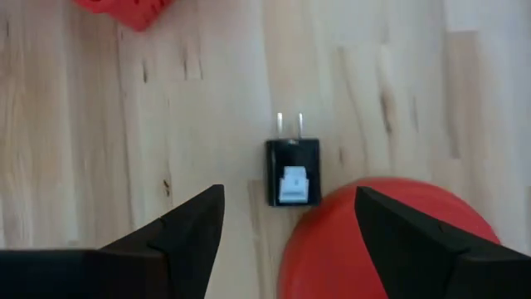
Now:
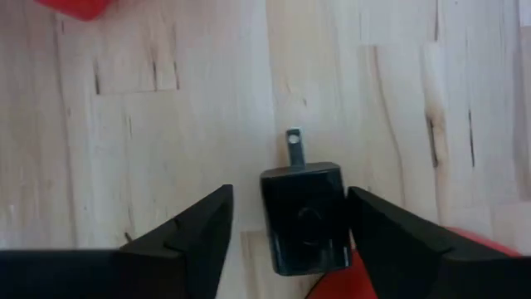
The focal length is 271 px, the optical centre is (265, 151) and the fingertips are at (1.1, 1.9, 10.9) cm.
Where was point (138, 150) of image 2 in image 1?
[173, 122]
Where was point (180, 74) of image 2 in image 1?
[203, 68]
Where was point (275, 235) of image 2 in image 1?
[272, 182]
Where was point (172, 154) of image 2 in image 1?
[197, 124]
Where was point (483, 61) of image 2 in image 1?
[421, 58]
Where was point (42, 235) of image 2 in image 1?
[105, 182]
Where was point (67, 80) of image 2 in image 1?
[124, 73]
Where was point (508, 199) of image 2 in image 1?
[442, 157]
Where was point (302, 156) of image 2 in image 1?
[291, 127]
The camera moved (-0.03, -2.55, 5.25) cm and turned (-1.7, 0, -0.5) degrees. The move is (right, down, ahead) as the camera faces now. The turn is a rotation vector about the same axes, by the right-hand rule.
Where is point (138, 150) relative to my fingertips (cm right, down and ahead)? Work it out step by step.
Same point in image 1: (173, 122)
Lens distortion: small
With the camera's turn undone = (173, 122) rotated by (1.7, 0, 0.5) degrees = (173, 113)
Disparity in y = 113 - 150 = -37 px
Pixels from centre = 113 - 151 = -38 px
Depth = (focal length * move down - pixels from centre * move ahead) / disparity = (271 * (-2.55) - (-38) * 5.25) / (-37) = (-691.05 - (-199.5)) / (-37) = -491.55 / (-37) = 13.3 cm
Right of the camera = (x - centre x) * depth / focal length = (138 - 265) * 13.3 / 271 = -6.2 cm
Down from the camera = (y - centre y) * depth / focal length = (150 - 151) * 13.3 / 271 = 0.0 cm
Offset = (right, down, depth) - fingertips = (-6.2, 0.0, 13.3) - (1.1, 1.9, 10.9) = (-7.3, -1.9, 2.4) cm
Would the fingertips close on that exact spot? no
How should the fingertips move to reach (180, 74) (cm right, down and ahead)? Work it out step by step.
Same point in image 1: (203, 68)
Lens distortion: small
With the camera's turn undone = (203, 68) rotated by (1.7, 0, 0.5) degrees = (203, 59)
Disparity in x = 203 - 180 = 23 px
Pixels from centre = 203 - 265 = -62 px
Depth = (focal length * move right - pixels from centre * move ahead) / disparity = (271 * (-0.03) - (-62) * 5.25) / 23 = (-8.13 - (-325.5)) / 23 = 317.37 / 23 = 13.8 cm
Right of the camera = (x - centre x) * depth / focal length = (180 - 265) * 13.8 / 271 = -4.3 cm
Down from the camera = (y - centre y) * depth / focal length = (74 - 151) * 13.8 / 271 = -3.9 cm
Offset = (right, down, depth) - fingertips = (-4.3, -3.9, 13.8) - (1.1, 1.9, 10.9) = (-5.4, -5.8, 2.9) cm
Would the fingertips close on that exact spot? no
